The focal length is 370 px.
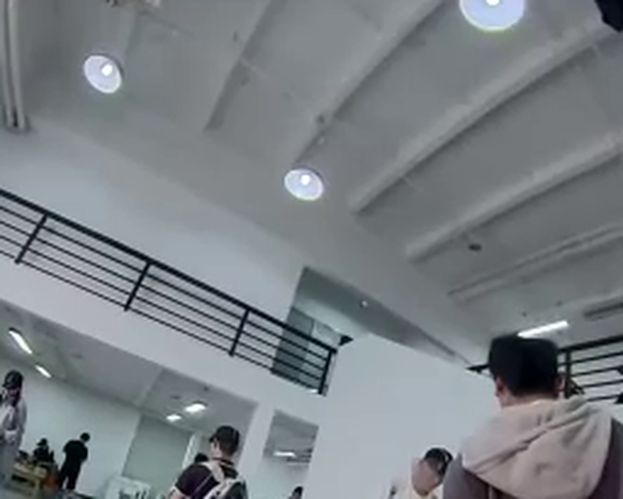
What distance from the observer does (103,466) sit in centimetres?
556.6

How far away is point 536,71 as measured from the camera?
3937 millimetres

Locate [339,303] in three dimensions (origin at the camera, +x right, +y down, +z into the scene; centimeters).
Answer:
(48.6, 92.0, 649.9)

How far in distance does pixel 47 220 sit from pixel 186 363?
2.53 metres

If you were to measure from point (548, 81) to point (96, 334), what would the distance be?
6.04m

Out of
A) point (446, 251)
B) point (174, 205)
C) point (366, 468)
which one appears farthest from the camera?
point (446, 251)

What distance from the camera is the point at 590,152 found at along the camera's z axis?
431.9cm

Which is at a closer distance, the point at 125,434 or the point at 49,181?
the point at 49,181

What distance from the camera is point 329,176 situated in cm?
618.7

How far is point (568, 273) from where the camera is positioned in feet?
18.63

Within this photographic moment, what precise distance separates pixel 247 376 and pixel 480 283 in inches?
180.32

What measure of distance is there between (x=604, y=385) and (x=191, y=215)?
5866 mm

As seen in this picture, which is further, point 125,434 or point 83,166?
point 125,434

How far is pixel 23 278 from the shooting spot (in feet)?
12.69

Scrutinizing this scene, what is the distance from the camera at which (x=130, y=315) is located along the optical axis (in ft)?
14.08

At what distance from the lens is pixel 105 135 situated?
5.28m

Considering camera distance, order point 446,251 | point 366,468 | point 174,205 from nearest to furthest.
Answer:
point 366,468 < point 174,205 < point 446,251

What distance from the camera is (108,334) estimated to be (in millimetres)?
4049

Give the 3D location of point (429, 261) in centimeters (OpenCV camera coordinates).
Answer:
(214.2, 15.2, 669.5)

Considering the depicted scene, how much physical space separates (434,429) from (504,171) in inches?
155.18

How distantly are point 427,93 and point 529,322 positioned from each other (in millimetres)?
4817

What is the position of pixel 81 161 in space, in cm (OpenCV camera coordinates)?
(-308.5, -135.9, 495.0)

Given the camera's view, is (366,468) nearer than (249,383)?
Yes
